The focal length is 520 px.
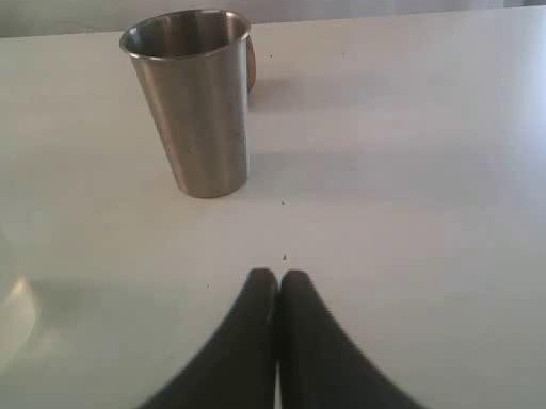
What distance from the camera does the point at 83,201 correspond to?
0.420 meters

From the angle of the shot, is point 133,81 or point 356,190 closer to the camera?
point 356,190

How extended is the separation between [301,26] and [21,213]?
0.441m

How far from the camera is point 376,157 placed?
43.3 centimetres

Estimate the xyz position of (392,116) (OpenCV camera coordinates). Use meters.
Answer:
(0.111, -0.082, 0.484)

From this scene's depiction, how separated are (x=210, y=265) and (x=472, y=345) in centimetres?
16.5

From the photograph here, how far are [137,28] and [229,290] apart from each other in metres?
0.196

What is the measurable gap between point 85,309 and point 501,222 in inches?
10.90

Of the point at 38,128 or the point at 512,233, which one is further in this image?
the point at 38,128

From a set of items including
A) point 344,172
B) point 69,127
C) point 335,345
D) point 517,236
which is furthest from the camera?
point 69,127

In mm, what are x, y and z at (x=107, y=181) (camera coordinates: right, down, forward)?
(-139, -19, 441)

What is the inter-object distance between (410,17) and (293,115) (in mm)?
289

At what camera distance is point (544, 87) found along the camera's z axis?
1.640 feet

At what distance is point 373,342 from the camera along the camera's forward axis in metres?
0.291

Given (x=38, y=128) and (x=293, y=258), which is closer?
(x=293, y=258)

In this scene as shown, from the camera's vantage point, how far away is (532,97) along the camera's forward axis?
1.598 feet

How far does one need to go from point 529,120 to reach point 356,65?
19.7 cm

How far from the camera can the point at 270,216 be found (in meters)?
0.385

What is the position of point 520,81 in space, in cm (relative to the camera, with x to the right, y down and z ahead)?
(24.2, -12.1, 51.4)

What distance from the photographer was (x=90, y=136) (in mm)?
505

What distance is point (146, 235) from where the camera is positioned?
0.380 metres

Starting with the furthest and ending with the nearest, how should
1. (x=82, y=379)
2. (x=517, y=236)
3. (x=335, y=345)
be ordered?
(x=517, y=236) > (x=82, y=379) > (x=335, y=345)

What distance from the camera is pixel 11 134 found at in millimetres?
521
